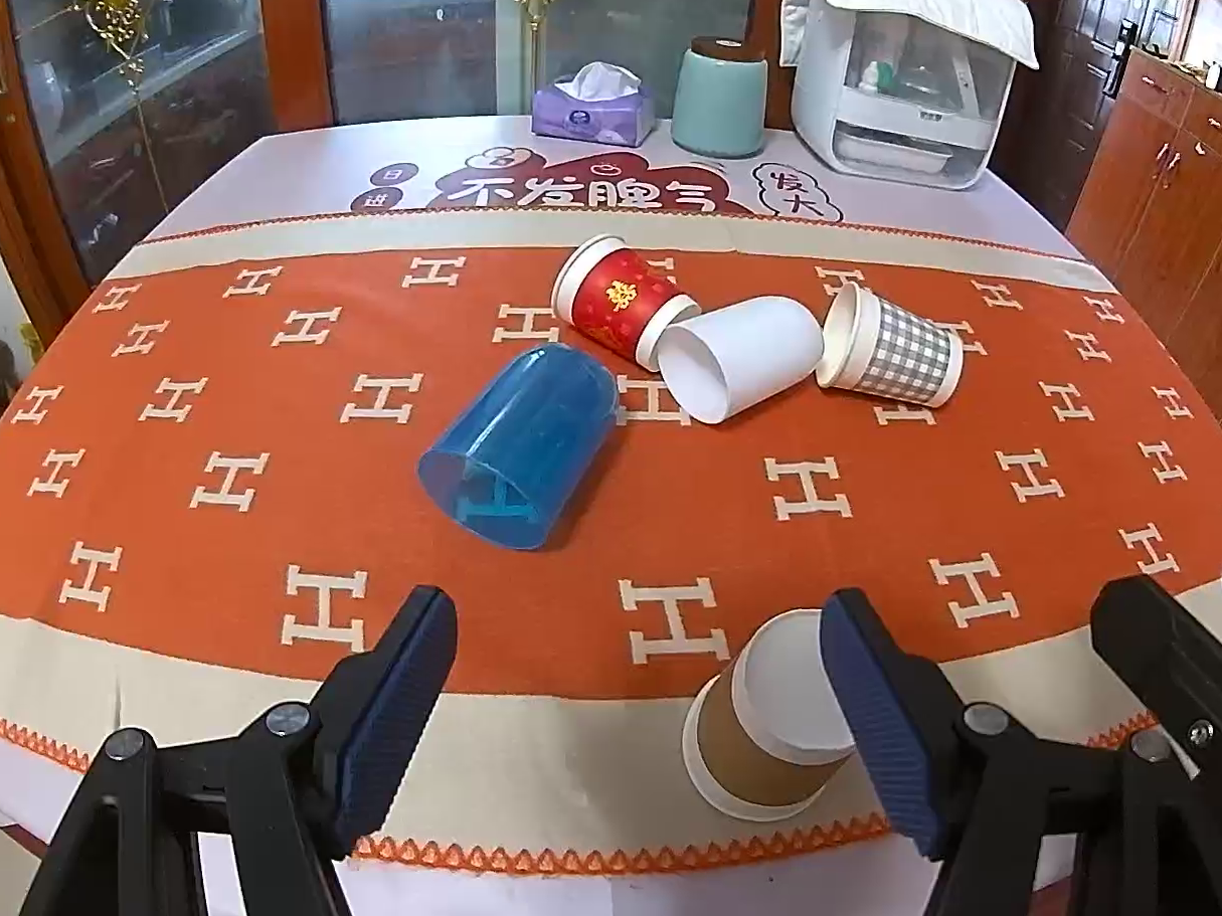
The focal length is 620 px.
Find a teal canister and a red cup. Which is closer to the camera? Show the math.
Teal canister: at (720, 95), depth ~ 64.2 cm
Red cup: at (608, 294), depth ~ 38.4 cm
Compare the depths: 38.4 < 64.2
Closer: red cup
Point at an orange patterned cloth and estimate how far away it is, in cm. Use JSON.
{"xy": [195, 512], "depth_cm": 30.1}
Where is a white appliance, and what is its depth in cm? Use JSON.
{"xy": [905, 49], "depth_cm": 60.2}
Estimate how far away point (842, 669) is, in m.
0.103
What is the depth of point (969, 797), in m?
0.062
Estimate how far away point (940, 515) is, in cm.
34.6
